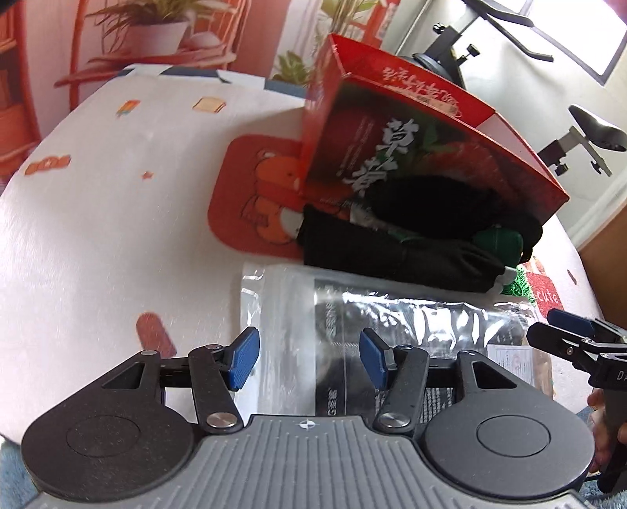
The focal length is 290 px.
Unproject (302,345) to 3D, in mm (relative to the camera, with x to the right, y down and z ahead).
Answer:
(-4, 52, 186)

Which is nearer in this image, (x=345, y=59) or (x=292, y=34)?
(x=345, y=59)

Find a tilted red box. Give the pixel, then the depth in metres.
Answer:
[431,129], 0.198 metres

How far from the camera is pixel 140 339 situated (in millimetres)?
157

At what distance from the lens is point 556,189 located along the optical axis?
0.225 meters

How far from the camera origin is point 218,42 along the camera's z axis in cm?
52.6

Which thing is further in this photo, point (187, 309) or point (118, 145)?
point (118, 145)

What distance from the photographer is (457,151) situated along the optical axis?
0.211 meters

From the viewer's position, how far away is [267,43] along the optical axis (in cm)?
59.0

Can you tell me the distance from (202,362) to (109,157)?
0.261 metres

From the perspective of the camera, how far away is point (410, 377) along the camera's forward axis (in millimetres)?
78

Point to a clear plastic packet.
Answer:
[392, 333]

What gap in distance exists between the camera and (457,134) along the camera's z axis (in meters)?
0.198

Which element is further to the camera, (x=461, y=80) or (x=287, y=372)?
(x=461, y=80)

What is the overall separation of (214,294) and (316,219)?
0.307 feet

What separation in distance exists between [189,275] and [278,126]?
23.3cm

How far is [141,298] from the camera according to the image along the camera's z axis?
17.2 centimetres

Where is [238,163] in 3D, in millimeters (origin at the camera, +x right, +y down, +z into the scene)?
(-70, -99, 273)

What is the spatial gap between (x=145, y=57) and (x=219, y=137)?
1.466 ft
